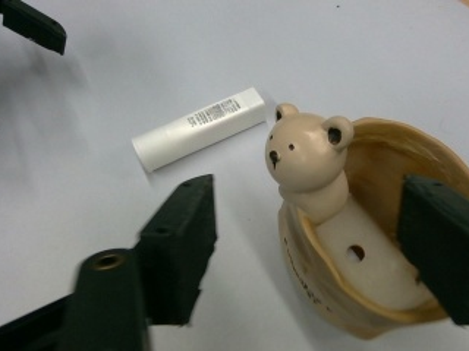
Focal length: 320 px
[request] Find the true width of the short white tube near (x=226, y=117).
[reply] 0.024 m, roughly.
[request] Can u tell how long the short white tube near (x=226, y=117) is
[reply] My estimate is 0.087 m.
[request] Compute the depth of the short white tube near (x=226, y=117) in camera coordinates.
[reply] Approximately 0.208 m.
